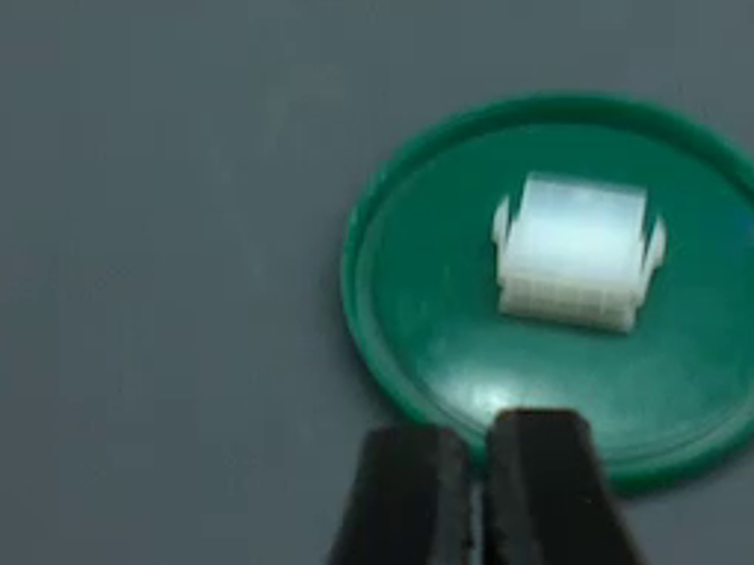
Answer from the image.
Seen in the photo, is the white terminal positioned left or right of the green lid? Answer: left
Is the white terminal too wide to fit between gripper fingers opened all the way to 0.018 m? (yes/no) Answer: yes
